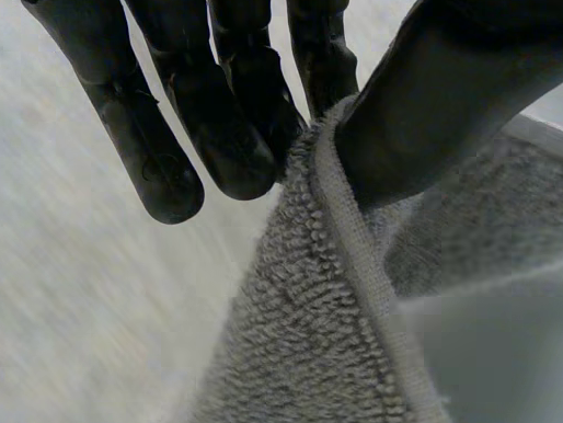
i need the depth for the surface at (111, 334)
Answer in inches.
20.5 in
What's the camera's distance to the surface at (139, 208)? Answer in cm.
55.2 cm
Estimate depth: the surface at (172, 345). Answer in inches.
21.7 in
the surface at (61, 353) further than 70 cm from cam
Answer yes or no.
No
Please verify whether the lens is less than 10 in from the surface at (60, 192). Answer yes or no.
No
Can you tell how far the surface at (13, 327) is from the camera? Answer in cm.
47.7 cm
